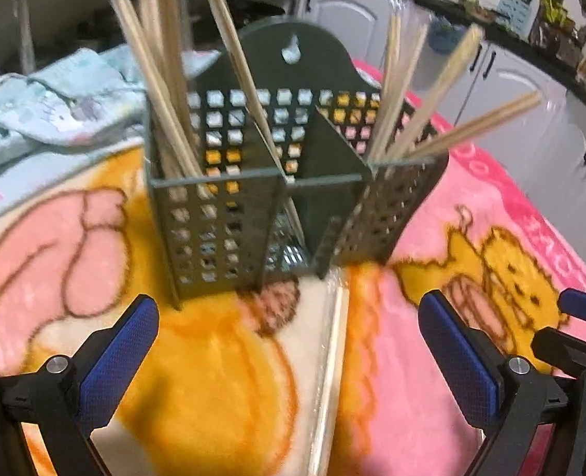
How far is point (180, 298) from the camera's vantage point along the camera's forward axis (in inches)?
8.02

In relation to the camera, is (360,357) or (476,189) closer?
(360,357)

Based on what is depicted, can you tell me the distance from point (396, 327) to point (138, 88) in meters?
0.342

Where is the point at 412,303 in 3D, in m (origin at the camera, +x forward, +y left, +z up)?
(0.242, -0.096, -0.054)

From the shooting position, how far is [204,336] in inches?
7.70

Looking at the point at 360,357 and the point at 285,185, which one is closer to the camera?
the point at 285,185

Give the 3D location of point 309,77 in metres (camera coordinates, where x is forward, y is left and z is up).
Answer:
(0.189, -0.011, 0.103)

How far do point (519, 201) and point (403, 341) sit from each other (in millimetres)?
321

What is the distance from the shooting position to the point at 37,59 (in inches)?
20.78

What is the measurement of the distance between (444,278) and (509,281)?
0.300 ft

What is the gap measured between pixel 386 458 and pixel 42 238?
0.304 m

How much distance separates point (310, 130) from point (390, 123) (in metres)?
0.057

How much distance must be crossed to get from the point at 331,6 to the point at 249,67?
130.3cm

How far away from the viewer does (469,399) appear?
0.071 metres

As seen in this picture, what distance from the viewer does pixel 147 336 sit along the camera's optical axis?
10.1 centimetres

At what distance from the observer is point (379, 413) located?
181 mm

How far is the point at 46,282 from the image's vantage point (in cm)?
18.7

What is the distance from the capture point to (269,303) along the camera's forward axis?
8.70 inches

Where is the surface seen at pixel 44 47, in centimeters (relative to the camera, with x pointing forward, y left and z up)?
(56.7, 69.8, 51.5)

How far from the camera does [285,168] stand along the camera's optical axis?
23.8 centimetres

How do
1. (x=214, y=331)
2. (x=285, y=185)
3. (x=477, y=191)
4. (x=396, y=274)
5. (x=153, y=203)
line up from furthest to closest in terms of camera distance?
1. (x=477, y=191)
2. (x=396, y=274)
3. (x=214, y=331)
4. (x=285, y=185)
5. (x=153, y=203)

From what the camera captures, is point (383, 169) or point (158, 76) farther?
point (383, 169)

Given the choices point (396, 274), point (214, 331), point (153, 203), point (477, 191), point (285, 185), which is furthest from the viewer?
point (477, 191)
